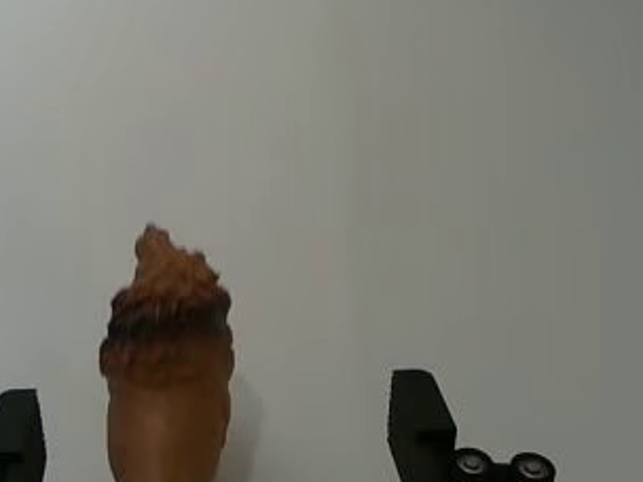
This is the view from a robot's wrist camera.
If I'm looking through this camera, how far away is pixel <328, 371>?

10.8 in

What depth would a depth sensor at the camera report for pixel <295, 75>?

14.7 in

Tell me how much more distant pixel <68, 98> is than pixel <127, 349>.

5.7 in

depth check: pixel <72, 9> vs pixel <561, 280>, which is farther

pixel <72, 9>

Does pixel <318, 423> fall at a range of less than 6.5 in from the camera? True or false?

false

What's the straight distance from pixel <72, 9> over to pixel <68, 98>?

2.6 in

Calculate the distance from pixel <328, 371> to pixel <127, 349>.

3.6 in

